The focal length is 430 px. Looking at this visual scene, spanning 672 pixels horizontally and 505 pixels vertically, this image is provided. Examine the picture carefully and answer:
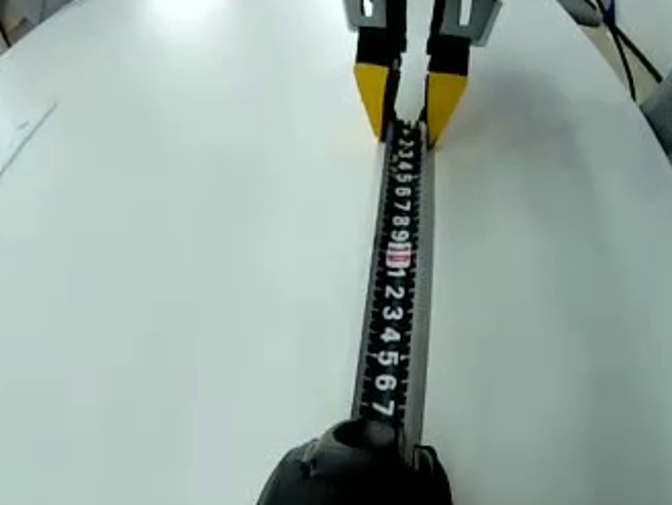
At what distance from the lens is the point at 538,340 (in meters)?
0.176

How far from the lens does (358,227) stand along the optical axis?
22.7 centimetres

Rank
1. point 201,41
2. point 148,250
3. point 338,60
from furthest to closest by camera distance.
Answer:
point 201,41 → point 338,60 → point 148,250

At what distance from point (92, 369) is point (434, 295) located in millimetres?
175

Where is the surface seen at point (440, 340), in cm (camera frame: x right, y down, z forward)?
(4.5, 3.7, 18.2)

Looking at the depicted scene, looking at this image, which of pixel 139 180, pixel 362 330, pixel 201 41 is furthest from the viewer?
pixel 201 41

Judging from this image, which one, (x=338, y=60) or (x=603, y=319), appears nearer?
(x=603, y=319)

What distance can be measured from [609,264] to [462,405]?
11.6 centimetres

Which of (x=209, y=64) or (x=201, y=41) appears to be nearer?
(x=209, y=64)

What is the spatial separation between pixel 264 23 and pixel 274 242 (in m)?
0.345

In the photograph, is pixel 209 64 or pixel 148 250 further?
pixel 209 64

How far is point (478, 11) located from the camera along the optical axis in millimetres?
201

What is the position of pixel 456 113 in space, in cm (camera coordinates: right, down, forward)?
(8.2, -10.0, 28.6)

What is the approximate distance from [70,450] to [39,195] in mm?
234

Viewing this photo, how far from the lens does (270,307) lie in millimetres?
202

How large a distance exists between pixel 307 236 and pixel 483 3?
16.2cm

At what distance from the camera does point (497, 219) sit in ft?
0.727

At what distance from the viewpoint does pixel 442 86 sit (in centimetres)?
22.9

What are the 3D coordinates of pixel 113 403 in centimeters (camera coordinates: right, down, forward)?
(-10.8, 6.7, 17.9)

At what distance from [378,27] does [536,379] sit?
202 mm

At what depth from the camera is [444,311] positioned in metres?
0.190

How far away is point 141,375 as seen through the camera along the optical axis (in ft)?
0.615

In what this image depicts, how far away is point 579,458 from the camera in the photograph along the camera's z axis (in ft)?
0.461
